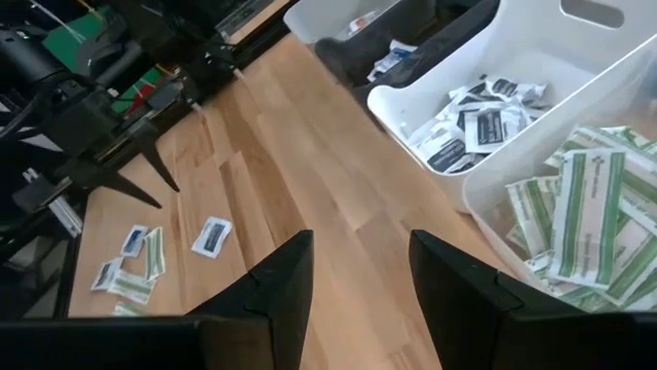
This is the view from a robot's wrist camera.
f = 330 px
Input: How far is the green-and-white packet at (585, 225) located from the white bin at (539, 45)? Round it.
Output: 22 cm
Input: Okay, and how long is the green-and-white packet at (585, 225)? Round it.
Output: 9 cm
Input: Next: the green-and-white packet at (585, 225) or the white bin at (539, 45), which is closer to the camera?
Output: the green-and-white packet
